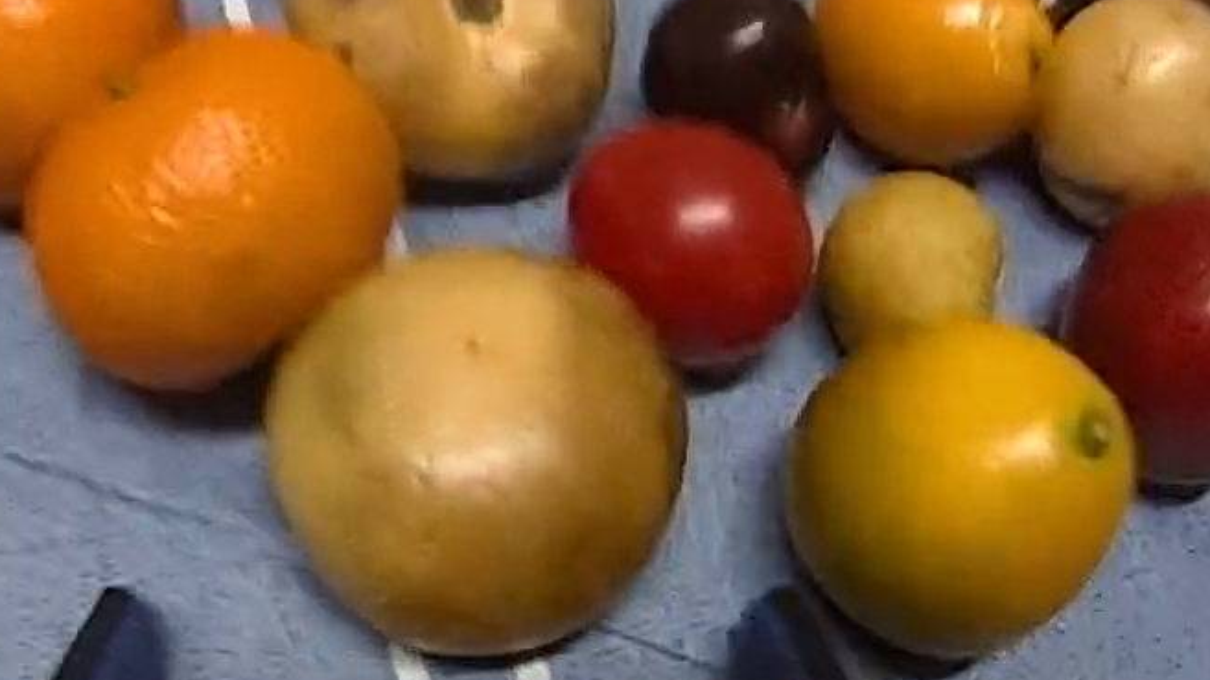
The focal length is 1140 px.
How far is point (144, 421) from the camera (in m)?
0.136
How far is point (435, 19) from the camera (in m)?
0.142
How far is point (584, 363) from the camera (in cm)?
11.2
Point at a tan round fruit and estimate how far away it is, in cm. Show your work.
Pixel: (476, 450)
Endpoints: (375, 269), (585, 629)
Size in the image = √((585 - 375)² + (629 - 269)²) = 417 px
Real size ≈ 4.3 cm
Distance from the camera = focal length × real size / size in the image = 1140 × 4.3 / 417 = 11.8 cm
